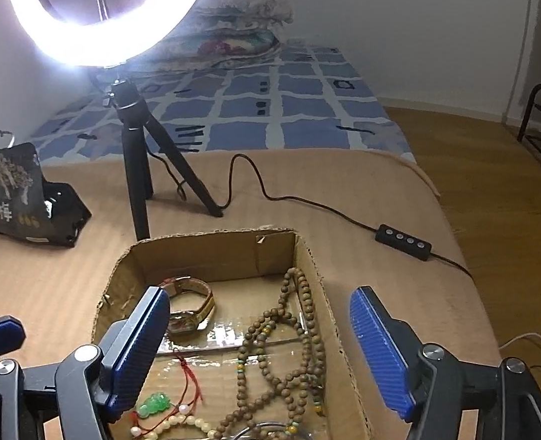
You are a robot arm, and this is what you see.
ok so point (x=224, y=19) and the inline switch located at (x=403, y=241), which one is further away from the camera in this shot Point (x=224, y=19)
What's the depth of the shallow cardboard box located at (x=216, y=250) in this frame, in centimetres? 28.5 centimetres
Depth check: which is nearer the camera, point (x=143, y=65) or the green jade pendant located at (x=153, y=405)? The green jade pendant located at (x=153, y=405)
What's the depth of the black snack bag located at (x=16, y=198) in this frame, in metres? 0.311 metres
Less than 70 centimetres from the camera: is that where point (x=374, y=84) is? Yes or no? No
